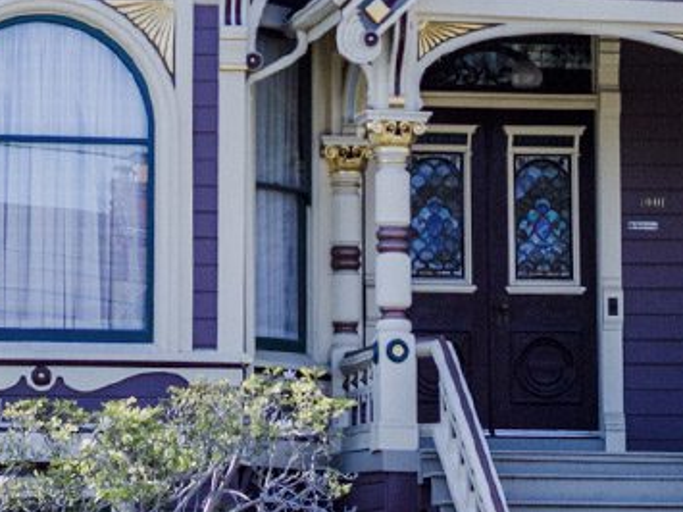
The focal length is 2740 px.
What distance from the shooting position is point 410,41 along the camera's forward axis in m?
18.3

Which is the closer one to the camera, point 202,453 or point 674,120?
point 202,453

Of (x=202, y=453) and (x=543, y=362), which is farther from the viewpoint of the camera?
(x=543, y=362)

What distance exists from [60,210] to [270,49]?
6.56 ft

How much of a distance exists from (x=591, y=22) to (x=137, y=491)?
5.23 m

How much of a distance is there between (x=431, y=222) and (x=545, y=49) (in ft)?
5.22

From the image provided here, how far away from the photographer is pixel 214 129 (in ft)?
61.5

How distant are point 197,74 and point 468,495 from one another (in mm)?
3563

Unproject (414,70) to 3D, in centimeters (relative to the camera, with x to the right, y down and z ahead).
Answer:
(49, -125, 1839)

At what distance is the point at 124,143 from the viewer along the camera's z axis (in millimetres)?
18751

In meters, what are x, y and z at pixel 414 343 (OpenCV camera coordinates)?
(0.49, 0.58, 18.31)

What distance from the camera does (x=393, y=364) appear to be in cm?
1819

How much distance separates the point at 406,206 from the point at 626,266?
280 cm

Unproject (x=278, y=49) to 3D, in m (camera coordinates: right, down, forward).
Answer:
(-0.45, -1.48, 19.56)

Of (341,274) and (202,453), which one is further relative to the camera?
(341,274)

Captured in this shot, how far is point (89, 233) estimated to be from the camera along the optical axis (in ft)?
61.3

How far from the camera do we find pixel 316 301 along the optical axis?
19625mm

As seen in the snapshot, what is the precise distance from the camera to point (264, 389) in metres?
16.2

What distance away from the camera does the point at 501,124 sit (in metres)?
20.8

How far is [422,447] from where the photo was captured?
60.5 ft

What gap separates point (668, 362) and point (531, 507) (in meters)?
2.82
